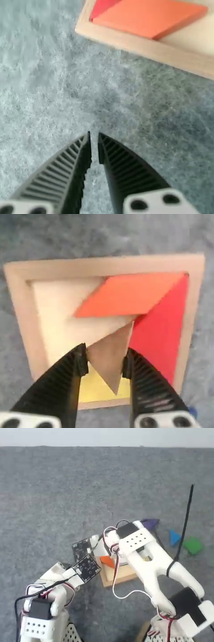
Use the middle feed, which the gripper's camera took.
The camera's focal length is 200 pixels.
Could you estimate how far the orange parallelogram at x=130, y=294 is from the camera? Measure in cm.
12.9 cm
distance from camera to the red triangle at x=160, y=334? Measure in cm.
14.4 cm
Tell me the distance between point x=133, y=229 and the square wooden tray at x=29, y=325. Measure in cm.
8.9 cm
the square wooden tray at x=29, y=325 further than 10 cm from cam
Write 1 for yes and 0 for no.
1
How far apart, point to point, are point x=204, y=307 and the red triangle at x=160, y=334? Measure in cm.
4.1 cm
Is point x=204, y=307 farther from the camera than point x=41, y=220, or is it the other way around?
point x=204, y=307
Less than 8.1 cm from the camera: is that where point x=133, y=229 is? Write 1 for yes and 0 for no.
0
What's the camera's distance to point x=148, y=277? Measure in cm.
12.7 cm
